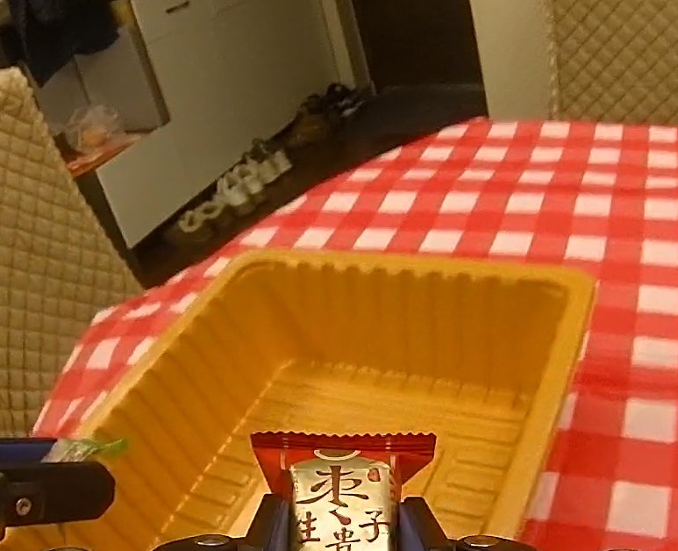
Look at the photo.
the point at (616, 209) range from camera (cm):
47.4
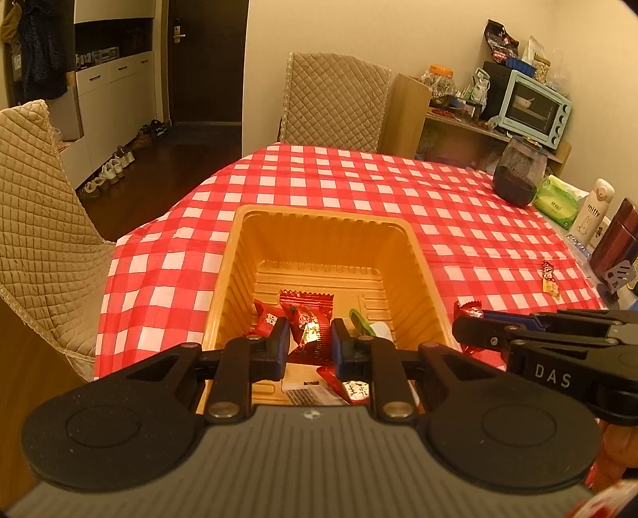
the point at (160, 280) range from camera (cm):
32.5
